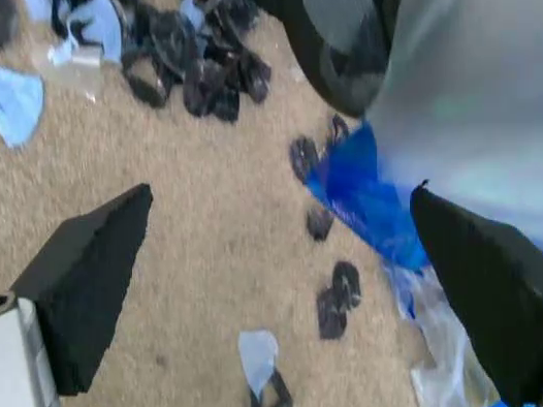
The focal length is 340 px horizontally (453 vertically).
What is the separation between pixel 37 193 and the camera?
306mm

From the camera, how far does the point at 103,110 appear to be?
355mm

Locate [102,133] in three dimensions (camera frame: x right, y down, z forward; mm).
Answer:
(-182, -57, 350)

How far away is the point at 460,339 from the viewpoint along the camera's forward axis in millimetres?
549

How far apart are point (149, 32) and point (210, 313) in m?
0.26

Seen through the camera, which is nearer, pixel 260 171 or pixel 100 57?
pixel 100 57

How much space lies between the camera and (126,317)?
1.098 feet

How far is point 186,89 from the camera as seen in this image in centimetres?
41.6

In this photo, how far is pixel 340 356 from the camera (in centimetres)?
50.0

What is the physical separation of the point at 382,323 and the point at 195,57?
0.43 metres

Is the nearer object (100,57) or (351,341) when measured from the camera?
(100,57)

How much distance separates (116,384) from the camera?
32.0cm

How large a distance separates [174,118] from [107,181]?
101mm

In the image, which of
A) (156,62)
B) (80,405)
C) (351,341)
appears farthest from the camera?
(351,341)

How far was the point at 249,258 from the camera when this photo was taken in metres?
0.44

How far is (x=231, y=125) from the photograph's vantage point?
45.5 cm

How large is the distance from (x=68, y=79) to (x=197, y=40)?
160 mm

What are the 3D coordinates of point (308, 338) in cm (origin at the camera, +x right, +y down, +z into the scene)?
(5.1, 14.0, 47.3)

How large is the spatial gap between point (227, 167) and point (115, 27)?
18.0cm

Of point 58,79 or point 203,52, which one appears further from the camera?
point 203,52

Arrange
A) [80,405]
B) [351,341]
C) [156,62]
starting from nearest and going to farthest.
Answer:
[80,405] < [156,62] < [351,341]

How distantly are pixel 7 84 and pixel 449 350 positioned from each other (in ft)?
2.14

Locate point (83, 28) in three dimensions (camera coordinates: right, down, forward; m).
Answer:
(-0.200, -0.140, 0.340)
